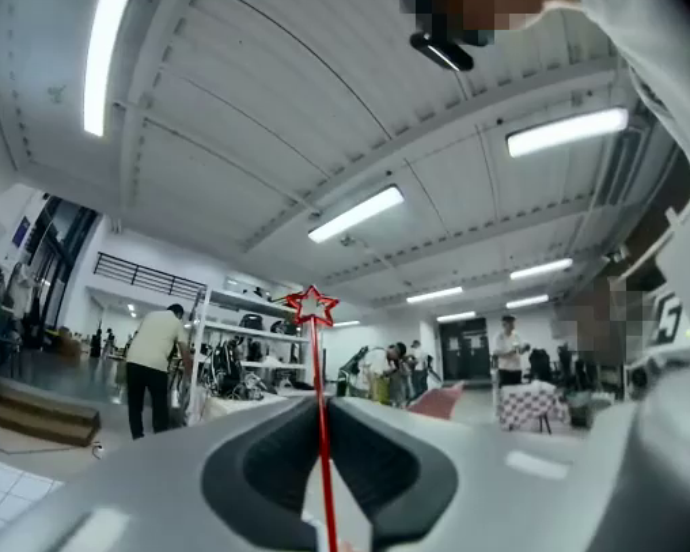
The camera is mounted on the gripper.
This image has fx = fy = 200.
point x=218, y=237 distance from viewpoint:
2.9 meters
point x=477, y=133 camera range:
1.6 meters
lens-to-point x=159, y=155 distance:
1.5 meters
